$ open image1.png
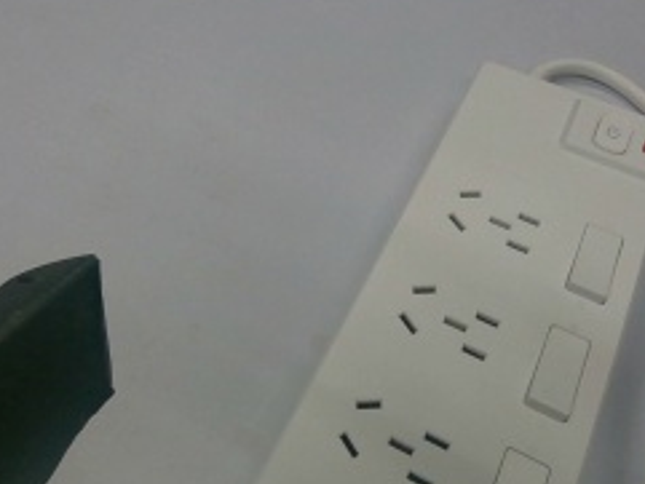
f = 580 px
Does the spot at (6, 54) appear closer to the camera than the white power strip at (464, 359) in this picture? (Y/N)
N.
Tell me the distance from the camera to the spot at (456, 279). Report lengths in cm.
20.3
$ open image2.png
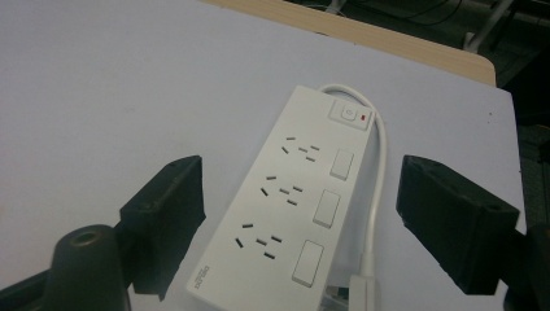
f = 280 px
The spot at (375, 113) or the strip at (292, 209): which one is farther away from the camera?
spot at (375, 113)
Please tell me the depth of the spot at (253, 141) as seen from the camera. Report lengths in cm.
28.1
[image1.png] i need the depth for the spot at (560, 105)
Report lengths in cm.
23.9
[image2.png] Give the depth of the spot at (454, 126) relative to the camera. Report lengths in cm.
30.6
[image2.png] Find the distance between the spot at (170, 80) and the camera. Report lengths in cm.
32.3
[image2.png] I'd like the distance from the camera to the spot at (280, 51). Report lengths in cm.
36.2
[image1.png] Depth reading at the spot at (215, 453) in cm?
20.1
